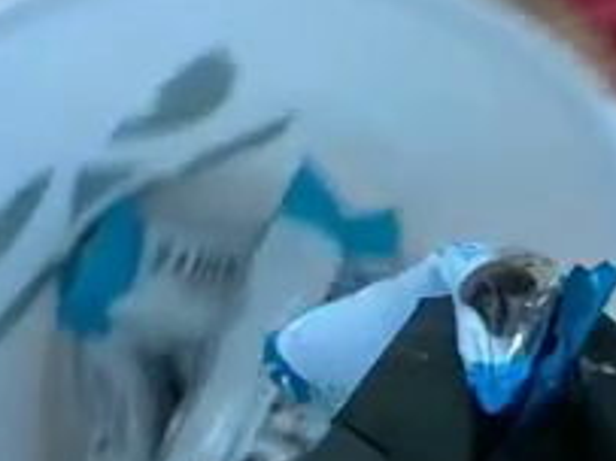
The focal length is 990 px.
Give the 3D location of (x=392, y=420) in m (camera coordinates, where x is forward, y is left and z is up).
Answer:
(0.075, -0.007, -0.014)

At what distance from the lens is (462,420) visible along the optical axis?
75 mm

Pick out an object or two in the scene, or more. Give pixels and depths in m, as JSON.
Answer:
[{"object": "light-blue wrapped candy", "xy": [477, 310], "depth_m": 0.096}]

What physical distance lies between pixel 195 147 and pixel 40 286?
5.0 centimetres

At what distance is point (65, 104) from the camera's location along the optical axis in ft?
0.58

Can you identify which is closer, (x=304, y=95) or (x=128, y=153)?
(x=304, y=95)

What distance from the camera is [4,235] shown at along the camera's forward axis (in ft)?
0.68

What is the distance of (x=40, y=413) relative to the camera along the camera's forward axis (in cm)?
23.6

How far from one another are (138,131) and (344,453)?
146mm

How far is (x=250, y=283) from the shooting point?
216 mm

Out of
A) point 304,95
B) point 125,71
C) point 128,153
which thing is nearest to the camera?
point 125,71

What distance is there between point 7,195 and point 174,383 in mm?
61

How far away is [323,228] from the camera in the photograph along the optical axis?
21.7 cm

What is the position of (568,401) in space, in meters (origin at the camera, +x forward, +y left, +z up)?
(0.080, -0.022, -0.014)

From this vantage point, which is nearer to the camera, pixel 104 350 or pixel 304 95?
pixel 304 95

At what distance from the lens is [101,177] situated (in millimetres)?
217

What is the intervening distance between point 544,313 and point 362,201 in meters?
0.13

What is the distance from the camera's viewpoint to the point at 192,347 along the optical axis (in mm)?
227
